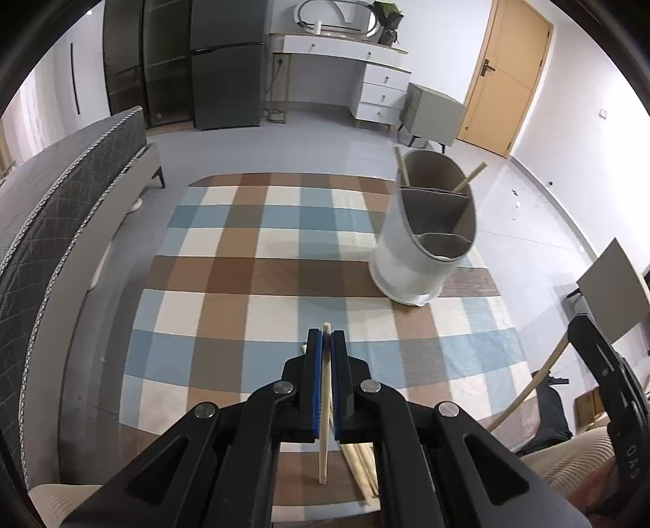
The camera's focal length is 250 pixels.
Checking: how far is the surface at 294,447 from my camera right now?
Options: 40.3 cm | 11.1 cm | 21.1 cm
21.1 cm
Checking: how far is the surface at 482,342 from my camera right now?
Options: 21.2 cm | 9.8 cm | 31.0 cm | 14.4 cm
31.0 cm
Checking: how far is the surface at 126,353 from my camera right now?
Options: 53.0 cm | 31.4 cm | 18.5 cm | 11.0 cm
53.0 cm
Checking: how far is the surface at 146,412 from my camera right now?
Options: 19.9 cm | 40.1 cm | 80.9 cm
19.9 cm
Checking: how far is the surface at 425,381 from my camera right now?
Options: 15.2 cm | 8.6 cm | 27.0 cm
27.0 cm
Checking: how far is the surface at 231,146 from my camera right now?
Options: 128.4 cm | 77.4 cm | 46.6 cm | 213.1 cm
128.4 cm
